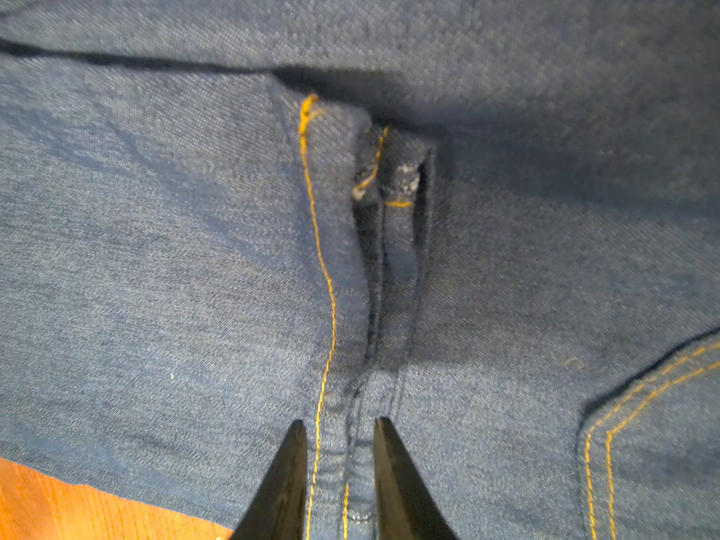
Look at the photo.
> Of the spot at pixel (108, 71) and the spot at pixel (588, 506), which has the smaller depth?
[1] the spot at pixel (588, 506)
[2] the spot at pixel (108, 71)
[2] the spot at pixel (108, 71)
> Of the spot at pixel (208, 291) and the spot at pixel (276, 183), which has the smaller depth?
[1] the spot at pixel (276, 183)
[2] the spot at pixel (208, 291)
[1] the spot at pixel (276, 183)
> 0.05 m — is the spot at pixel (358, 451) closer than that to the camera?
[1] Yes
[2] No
[2] No
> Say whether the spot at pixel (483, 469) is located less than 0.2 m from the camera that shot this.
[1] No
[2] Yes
[2] Yes
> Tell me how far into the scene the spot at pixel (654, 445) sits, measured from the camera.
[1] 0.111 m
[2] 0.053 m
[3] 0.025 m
[1] 0.111 m
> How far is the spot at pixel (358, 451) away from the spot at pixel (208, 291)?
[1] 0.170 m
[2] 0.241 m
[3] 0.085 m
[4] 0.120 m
[3] 0.085 m
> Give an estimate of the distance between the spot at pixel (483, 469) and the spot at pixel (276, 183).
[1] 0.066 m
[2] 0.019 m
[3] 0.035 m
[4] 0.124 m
[4] 0.124 m
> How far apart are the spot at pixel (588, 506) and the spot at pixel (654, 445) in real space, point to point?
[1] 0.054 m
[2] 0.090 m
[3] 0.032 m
[3] 0.032 m
